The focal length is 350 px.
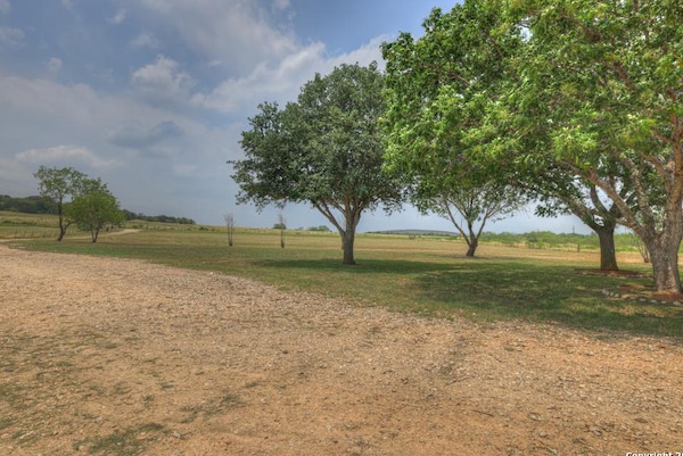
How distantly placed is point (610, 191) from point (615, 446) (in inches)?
575

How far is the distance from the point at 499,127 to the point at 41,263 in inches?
1187

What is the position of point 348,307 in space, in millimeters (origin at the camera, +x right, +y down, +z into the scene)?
(264, 2849, 12611)

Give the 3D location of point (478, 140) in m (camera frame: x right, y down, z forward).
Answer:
(4.75, -3.03, 12.30)

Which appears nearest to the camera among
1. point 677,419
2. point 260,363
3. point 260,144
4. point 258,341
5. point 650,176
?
point 677,419

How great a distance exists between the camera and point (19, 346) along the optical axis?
784cm

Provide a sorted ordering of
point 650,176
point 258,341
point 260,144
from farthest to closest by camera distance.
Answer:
point 260,144, point 650,176, point 258,341

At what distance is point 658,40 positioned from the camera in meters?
10.5

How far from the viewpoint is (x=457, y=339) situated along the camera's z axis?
8.89 m

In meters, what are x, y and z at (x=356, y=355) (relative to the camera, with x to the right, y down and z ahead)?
(0.33, 2.74, 7.57)

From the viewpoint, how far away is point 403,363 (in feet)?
23.5

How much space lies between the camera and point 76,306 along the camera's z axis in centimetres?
1181

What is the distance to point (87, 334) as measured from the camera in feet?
28.7

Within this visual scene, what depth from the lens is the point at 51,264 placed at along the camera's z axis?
24.4 m

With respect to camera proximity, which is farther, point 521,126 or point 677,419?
point 521,126

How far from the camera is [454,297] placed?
15.2 metres

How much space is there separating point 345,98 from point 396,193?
8760mm

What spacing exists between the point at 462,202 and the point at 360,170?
28.6 meters

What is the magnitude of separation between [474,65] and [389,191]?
13.3m

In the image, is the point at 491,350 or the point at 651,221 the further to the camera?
the point at 651,221

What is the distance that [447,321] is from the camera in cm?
1083

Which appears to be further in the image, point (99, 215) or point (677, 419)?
point (99, 215)

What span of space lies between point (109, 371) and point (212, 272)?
1688 cm
